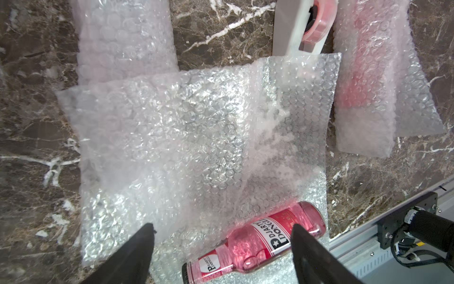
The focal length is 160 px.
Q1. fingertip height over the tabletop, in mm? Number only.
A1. 132

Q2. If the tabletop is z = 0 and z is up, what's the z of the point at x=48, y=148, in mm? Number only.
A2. 0

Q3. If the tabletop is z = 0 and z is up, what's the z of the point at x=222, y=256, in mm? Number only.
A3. 39

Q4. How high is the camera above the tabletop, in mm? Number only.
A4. 214

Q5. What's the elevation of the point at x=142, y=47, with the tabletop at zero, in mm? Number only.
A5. 58

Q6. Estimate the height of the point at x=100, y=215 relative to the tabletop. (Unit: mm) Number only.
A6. 62

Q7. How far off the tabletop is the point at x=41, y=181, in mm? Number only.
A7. 0

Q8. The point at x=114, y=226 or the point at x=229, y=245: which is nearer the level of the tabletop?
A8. point at x=229, y=245

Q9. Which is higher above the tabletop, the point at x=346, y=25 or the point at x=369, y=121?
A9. point at x=369, y=121

